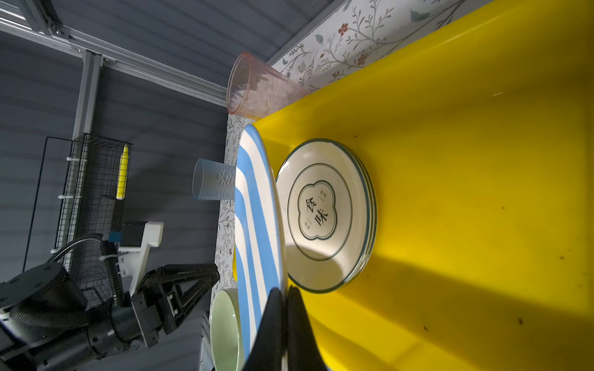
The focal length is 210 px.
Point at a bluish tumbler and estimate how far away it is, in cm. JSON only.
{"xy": [213, 182], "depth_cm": 41.9}
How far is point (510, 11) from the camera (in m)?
0.11
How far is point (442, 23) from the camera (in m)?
0.22
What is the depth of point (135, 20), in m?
0.47
